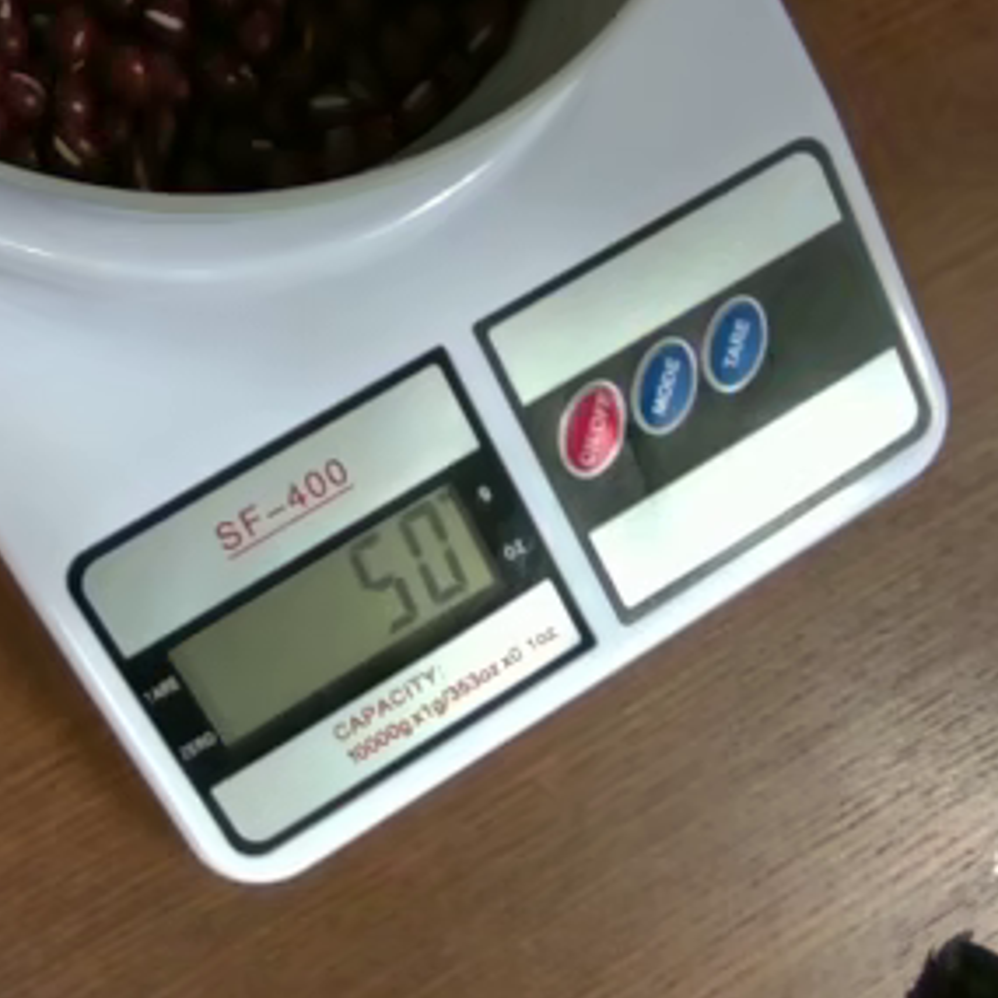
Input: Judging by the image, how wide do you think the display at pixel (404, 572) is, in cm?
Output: 1.7 cm
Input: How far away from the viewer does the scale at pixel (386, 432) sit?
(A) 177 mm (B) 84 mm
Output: A
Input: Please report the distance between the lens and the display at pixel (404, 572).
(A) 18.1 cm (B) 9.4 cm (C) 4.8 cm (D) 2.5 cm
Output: A
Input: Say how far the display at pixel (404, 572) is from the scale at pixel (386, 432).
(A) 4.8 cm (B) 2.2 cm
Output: B
